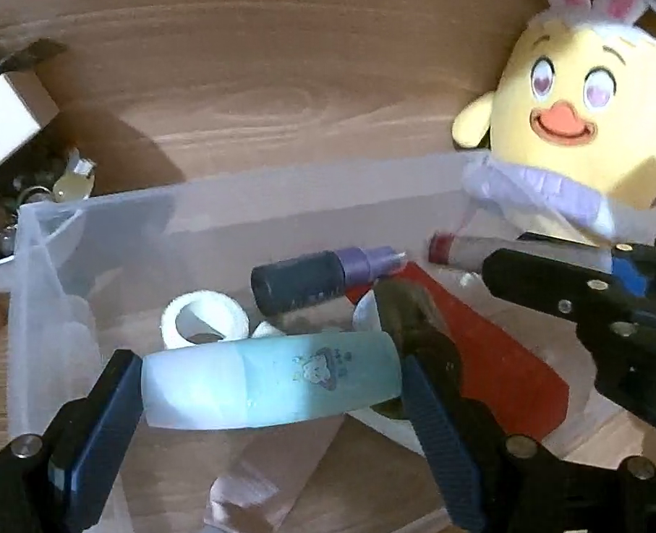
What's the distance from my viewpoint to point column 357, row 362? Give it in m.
around 0.119 m
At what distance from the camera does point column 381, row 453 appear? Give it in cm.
around 19.1 cm
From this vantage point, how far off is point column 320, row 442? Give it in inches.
around 7.1 in
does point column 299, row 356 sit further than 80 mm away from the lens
yes
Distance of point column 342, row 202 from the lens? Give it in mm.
around 227 mm
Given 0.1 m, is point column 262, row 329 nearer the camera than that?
no
